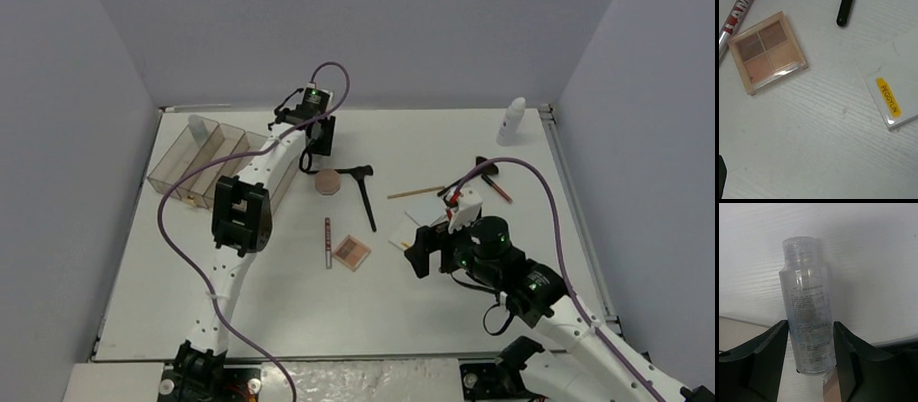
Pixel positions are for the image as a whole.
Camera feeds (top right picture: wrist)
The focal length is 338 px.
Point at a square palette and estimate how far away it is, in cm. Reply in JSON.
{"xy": [768, 51], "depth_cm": 34.6}
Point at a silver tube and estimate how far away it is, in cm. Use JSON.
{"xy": [738, 12], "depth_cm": 36.0}
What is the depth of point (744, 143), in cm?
33.7
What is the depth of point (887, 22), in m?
0.33
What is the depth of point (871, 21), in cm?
33.5
